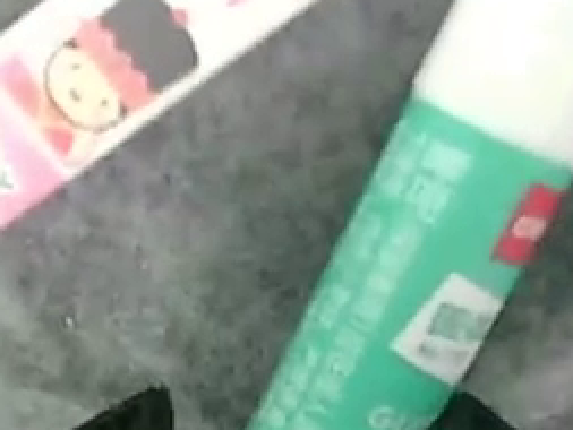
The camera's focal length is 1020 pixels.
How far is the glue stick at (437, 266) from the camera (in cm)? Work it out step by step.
Actual span ≈ 1.9 cm
Edge pixels: (348, 222), (504, 300)
Span in the image = √((504 − 348)² + (300 − 222)²) = 174 px
Distance from the camera = focal length × actual span ÷ span in the image = 1020 × 1.9 ÷ 174 = 11.1 cm
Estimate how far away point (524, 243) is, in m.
0.107
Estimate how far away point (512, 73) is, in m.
0.100
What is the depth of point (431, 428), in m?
0.116
